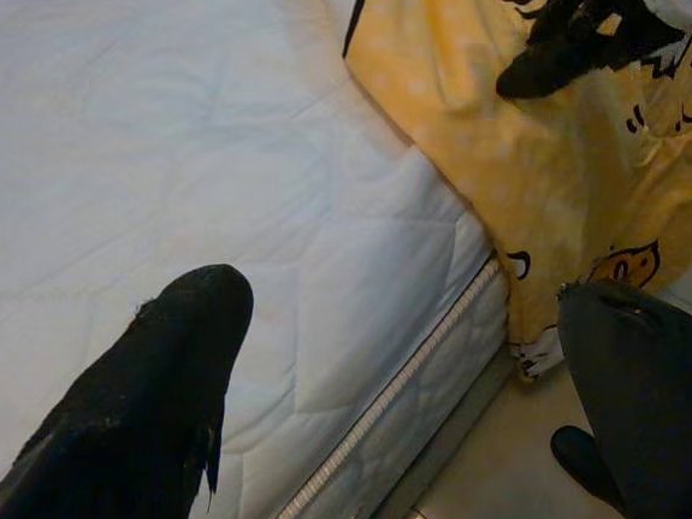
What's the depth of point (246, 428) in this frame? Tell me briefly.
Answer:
The distance from the camera to point (246, 428) is 10.8 in.
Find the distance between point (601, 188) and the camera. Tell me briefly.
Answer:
In this image, the depth of point (601, 188) is roughly 16.4 in.
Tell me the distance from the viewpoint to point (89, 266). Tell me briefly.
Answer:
In this image, the depth of point (89, 266) is roughly 12.3 in.
